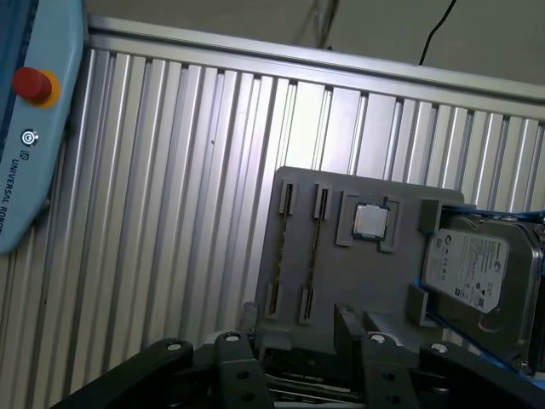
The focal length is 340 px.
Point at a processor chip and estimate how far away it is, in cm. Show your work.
Location: (370, 220)
Endpoints: (367, 238), (373, 206)
Span in the image = √((373 − 367)² + (238 − 206)²) = 33 px
True span ≈ 3.4 cm
Depth = focal length × true span ÷ span in the image = 340 × 3.4 ÷ 33 = 35.0 cm
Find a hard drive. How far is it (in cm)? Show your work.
Location: (477, 268)
Endpoints: (480, 348), (487, 212)
Span in the image = √((487 − 480)² + (348 − 212)²) = 136 px
True span ≈ 10.7 cm
Depth = focal length × true span ÷ span in the image = 340 × 10.7 ÷ 136 = 26.7 cm
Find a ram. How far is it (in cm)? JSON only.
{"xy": [314, 250], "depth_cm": 36.0}
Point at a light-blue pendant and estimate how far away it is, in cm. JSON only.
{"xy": [25, 128], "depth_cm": 32.8}
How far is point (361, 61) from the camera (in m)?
0.36
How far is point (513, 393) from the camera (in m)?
0.08
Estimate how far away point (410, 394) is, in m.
0.08
